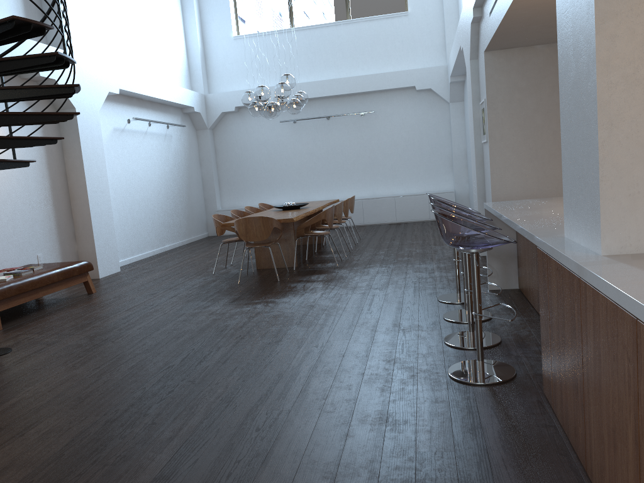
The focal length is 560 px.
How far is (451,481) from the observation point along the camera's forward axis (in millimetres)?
2277

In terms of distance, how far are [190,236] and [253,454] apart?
407 inches

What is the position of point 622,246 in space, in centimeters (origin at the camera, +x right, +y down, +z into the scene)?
(121, 2, 224)

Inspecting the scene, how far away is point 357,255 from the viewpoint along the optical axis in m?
8.43

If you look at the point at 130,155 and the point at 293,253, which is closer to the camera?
the point at 293,253

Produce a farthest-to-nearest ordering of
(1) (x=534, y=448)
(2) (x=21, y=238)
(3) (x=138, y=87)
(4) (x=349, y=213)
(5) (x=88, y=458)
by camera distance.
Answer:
(4) (x=349, y=213), (3) (x=138, y=87), (2) (x=21, y=238), (5) (x=88, y=458), (1) (x=534, y=448)

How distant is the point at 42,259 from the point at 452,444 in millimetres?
6805

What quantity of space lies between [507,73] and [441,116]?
6.22m

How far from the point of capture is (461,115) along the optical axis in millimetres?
12190

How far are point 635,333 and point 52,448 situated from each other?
2771 millimetres

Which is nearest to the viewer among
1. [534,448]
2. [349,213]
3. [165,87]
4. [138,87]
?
[534,448]

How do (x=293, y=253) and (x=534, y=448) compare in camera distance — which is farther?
(x=293, y=253)

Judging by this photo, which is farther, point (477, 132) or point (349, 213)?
point (349, 213)

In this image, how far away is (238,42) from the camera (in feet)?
43.0

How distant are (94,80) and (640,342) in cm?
883

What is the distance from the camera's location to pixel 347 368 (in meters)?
3.67

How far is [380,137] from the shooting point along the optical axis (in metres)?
12.9

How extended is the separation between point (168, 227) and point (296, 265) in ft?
15.2

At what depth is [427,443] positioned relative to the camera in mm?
2605

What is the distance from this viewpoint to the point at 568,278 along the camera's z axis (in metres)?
2.32

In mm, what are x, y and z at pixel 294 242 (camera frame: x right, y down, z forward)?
(-394, 13, 7857)

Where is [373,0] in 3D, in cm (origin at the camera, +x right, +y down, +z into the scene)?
(119, -553, 1280)

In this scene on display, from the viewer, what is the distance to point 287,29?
42.2 ft
